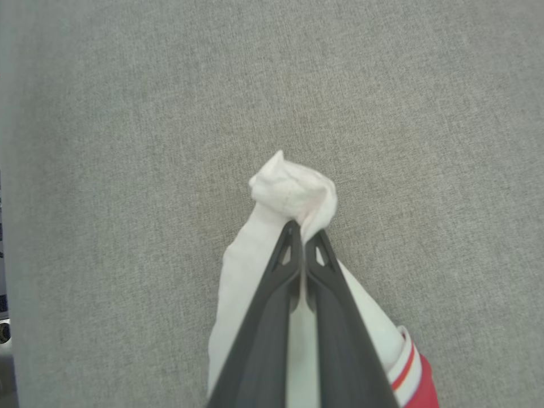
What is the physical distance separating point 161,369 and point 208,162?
122 mm

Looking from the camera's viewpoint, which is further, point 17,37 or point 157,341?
point 17,37

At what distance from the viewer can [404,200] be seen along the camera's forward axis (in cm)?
15.9

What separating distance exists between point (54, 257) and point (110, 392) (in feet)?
0.298

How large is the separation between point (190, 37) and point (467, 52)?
19.0cm

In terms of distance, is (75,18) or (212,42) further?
(75,18)

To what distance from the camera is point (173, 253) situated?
170 millimetres

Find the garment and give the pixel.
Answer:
[292, 190]

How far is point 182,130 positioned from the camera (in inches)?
7.19

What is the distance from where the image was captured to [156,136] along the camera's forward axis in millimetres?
185

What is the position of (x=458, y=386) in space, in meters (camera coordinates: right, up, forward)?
(0.100, -0.099, 0.140)

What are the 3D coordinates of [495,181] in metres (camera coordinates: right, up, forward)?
(0.136, 0.014, 0.158)

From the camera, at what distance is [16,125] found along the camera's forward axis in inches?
8.33

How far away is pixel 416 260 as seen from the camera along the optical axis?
0.153 m

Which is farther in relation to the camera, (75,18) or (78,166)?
(75,18)

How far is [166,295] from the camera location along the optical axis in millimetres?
166

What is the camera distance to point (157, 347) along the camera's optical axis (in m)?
0.162

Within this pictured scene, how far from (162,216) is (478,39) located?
0.241m
